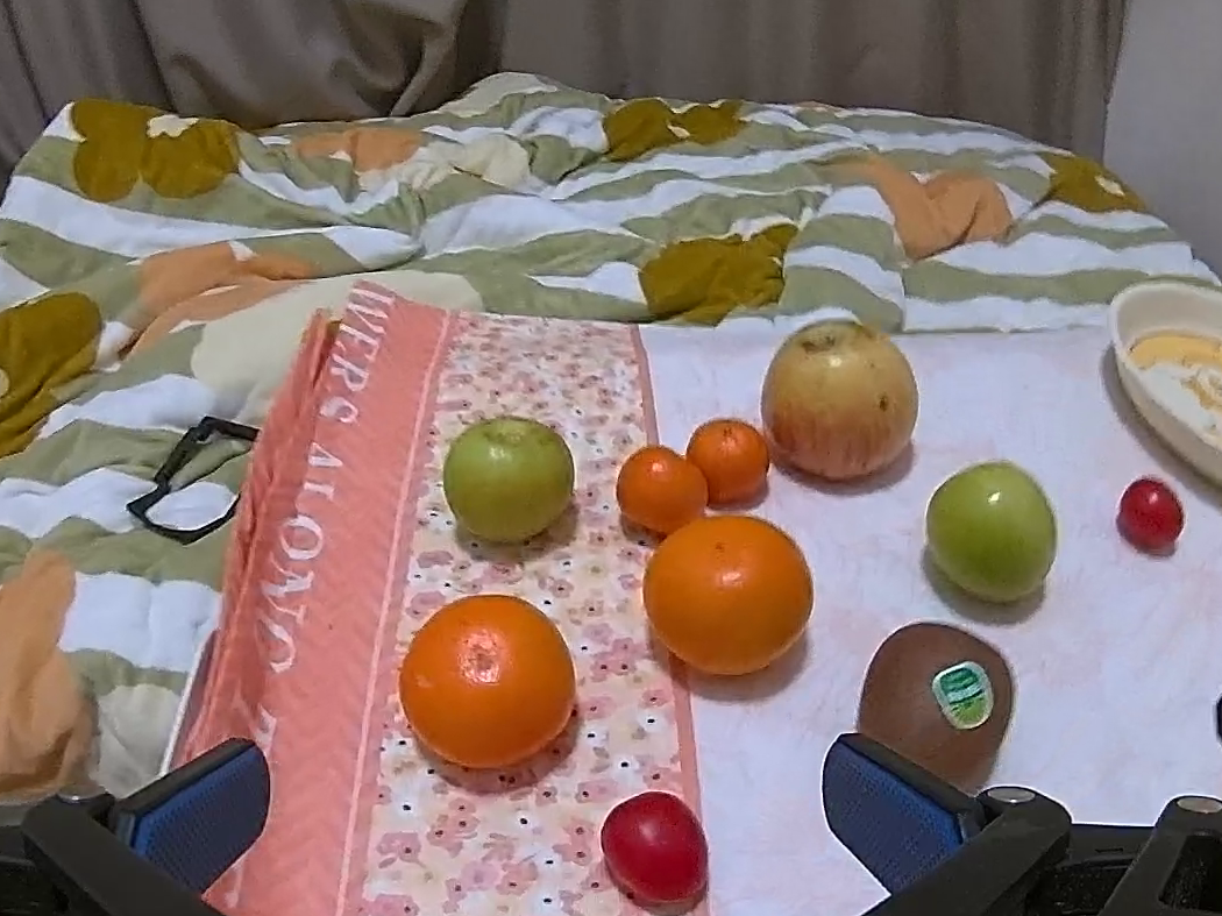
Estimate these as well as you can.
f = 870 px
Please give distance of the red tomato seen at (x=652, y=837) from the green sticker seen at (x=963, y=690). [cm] 10.7 cm
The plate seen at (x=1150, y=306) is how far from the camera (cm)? 43.0 cm
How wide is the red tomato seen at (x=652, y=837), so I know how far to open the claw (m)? 0.030 m
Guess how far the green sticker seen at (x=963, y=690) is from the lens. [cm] 24.9 cm
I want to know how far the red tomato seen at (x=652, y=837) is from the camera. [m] 0.245 m
